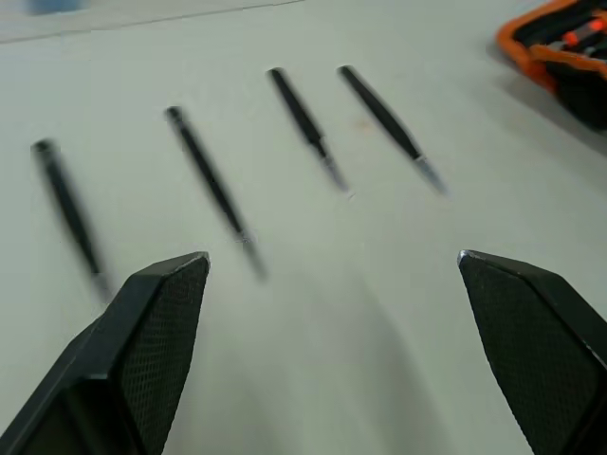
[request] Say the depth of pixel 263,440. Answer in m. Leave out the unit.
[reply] 0.116
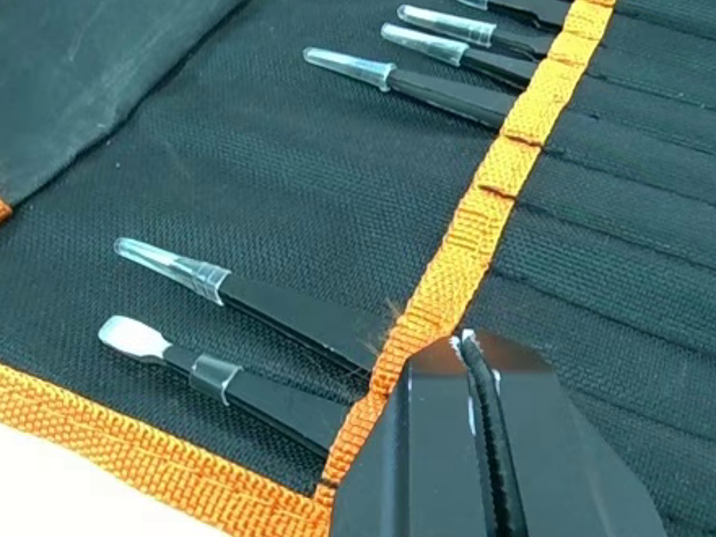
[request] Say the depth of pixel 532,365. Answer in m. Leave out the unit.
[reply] 0.081
